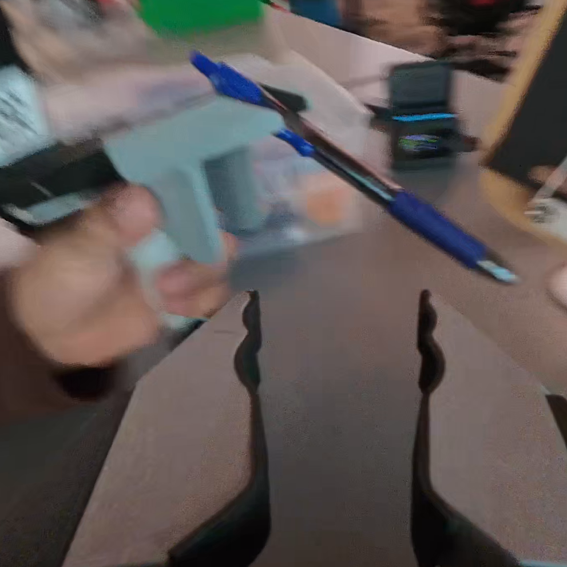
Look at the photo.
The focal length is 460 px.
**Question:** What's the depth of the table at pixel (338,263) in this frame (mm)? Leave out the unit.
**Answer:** 390

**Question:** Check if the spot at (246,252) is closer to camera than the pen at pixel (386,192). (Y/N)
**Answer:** N.

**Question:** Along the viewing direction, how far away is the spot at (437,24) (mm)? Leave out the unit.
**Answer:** 2596

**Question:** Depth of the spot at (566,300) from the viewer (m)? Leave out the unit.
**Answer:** 0.309

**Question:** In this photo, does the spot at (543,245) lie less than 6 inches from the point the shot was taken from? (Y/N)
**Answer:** N.

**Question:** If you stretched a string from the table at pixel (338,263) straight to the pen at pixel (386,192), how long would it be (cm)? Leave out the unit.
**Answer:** 22.3

